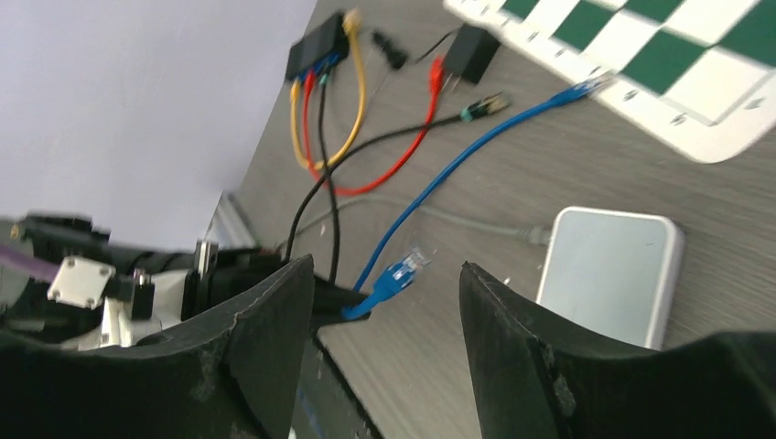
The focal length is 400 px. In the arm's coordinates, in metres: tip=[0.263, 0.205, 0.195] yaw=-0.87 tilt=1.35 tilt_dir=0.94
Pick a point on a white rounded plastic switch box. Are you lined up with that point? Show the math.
White rounded plastic switch box: at (612, 260)
Where the gripper would land if it went straight down: (577, 314)
Offset right in the picture ≈ 0.035 m
Offset up in the picture ≈ 0.026 m
Picture right, in the arm's axes = (cos(yaw), sin(yaw)) = (cos(-0.87), sin(-0.87)) = (0.645, -0.764)
Picture up, in the arm's axes = (-sin(yaw), cos(yaw)) = (0.764, 0.645)
Move = offset right · picture right + offset up · picture up = 0.035 · (0.645, -0.764) + 0.026 · (0.764, 0.645) = (0.042, -0.010) m
Target = tip + move = (0.263, 0.205) + (0.042, -0.010) = (0.305, 0.195) m
Distance to move = √(0.042² + (-0.010)²) = 0.043 m
Lined up (within 0.02 m)? 0.043 ≥ 0.02, so no
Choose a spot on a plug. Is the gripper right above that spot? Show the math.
Plug: at (475, 45)
Where the gripper would land if it went straight down: (577, 314)
Offset right in the picture ≈ -0.039 m
Offset up in the picture ≈ 0.239 m
Picture right, in the arm's axes = (cos(yaw), sin(yaw)) = (cos(-0.87), sin(-0.87)) = (0.645, -0.764)
Picture up, in the arm's axes = (-sin(yaw), cos(yaw)) = (0.764, 0.645)
Move = offset right · picture right + offset up · picture up = -0.039 · (0.645, -0.764) + 0.239 · (0.764, 0.645) = (0.157, 0.184) m
Target = tip + move = (0.263, 0.205) + (0.157, 0.184) = (0.420, 0.389) m
Distance to move = √(0.157² + 0.184²) = 0.242 m
Lined up (within 0.02 m)? 0.242 ≥ 0.02, so no
